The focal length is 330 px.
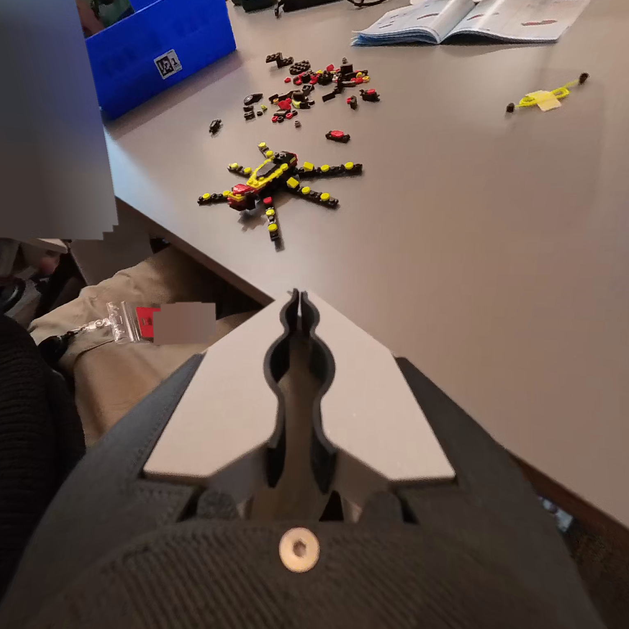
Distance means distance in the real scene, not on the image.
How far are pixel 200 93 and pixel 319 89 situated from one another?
0.731ft

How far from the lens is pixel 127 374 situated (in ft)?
0.850

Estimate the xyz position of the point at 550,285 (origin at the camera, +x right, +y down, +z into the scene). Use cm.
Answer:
(14.8, -1.8, 21.5)

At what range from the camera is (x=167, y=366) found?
26.6 centimetres

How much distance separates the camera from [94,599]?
4.3 centimetres

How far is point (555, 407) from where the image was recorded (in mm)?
175

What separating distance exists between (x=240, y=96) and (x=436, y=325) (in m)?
0.473

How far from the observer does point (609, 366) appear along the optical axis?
18.1 cm

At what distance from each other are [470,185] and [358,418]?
26.9 cm

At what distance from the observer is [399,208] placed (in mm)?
285

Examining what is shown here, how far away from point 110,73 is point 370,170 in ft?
1.641

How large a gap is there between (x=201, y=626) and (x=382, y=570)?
25 millimetres

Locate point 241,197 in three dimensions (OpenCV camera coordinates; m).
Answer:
(-0.069, -0.111, 0.310)

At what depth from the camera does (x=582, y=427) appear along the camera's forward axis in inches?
6.62

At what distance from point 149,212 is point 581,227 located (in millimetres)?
403

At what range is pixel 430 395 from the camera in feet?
0.272

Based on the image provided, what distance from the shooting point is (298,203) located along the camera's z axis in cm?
32.1

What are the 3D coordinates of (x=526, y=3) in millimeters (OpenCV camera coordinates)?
(256, -378, 420)
